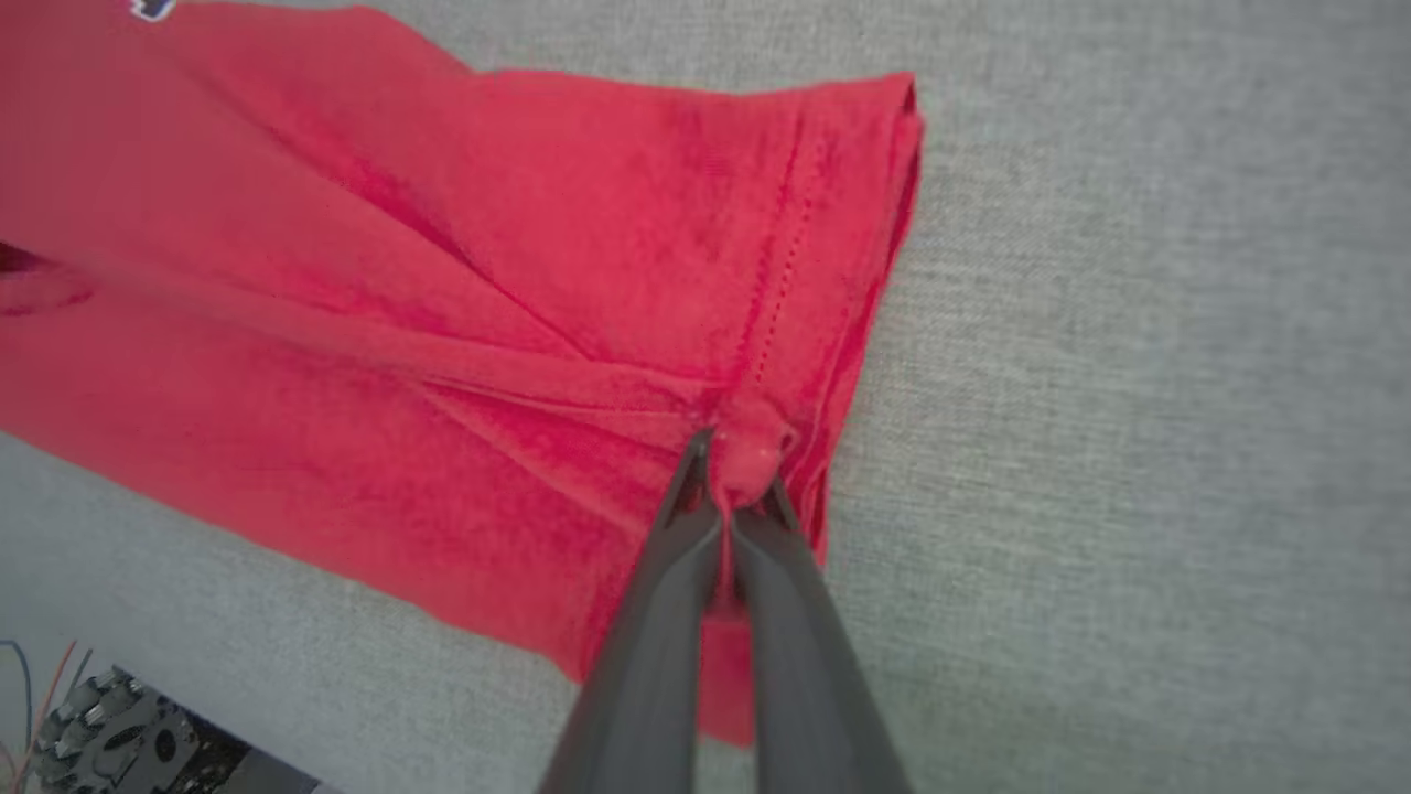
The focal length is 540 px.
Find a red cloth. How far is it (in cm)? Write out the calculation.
Location: (404, 282)
Opposite edges: (396, 595), (461, 64)
Apparent size = sqrt((461 - 396)^2 + (595 - 64)^2) = 535 px
Actual size: about 12.8 cm
Distance = focal length * actual size / apparent size = 540 * 12.8 / 535 = 12.9 cm
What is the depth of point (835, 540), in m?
0.106
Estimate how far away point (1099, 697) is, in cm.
9.4
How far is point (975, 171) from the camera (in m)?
0.103
